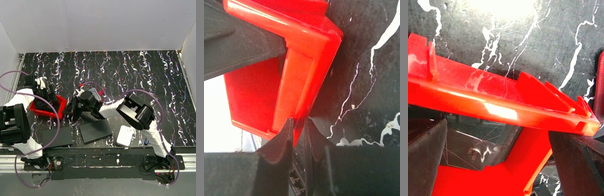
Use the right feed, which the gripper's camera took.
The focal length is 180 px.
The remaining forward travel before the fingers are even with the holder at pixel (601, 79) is 0.065 meters.
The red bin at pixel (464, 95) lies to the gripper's left.
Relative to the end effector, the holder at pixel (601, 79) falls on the right.
